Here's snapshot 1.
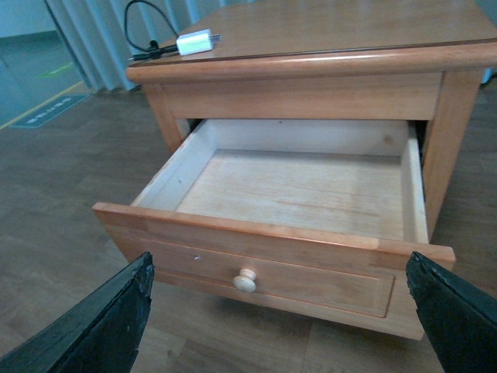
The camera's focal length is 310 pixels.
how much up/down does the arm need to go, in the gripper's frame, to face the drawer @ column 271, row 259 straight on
14.9 cm down.
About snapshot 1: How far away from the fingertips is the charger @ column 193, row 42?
The charger @ column 193, row 42 is 42.8 cm away.
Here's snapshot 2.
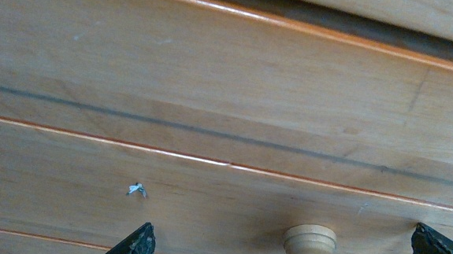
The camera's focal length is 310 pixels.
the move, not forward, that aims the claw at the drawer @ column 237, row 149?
I'd say 1.2 cm left and 3.1 cm up.
